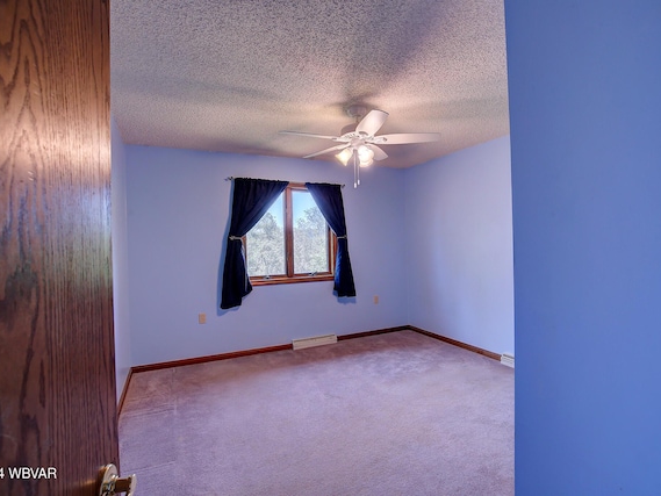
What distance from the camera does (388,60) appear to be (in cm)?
198

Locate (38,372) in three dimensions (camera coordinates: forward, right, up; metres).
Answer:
(0.44, -0.38, -0.16)

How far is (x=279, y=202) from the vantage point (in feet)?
13.9

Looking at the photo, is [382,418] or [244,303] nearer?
[382,418]

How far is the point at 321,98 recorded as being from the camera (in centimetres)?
246

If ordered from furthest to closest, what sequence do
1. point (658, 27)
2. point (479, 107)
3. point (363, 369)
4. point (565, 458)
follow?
point (363, 369) > point (479, 107) > point (565, 458) > point (658, 27)

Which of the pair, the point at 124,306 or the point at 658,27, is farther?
the point at 124,306

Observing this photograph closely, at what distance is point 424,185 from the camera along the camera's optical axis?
15.2 feet

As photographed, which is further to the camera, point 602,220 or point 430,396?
point 430,396

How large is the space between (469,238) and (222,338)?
10.2ft

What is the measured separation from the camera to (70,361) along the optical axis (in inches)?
20.9

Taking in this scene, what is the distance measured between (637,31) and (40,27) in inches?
46.6

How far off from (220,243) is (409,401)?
8.53ft

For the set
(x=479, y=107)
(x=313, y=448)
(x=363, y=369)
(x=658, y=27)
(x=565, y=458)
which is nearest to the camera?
(x=658, y=27)

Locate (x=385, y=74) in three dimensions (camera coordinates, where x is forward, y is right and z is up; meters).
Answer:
(2.14, 0.35, 1.10)

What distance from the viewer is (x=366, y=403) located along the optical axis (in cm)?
272

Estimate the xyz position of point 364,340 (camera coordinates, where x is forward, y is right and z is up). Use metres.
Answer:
(4.44, 0.45, -1.23)

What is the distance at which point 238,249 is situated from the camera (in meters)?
3.88

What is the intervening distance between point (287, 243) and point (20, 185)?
3866mm

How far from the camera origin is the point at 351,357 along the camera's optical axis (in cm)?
382

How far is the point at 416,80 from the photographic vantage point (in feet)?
7.31

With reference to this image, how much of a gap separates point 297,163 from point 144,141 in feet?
5.55

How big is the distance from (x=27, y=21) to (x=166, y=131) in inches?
121
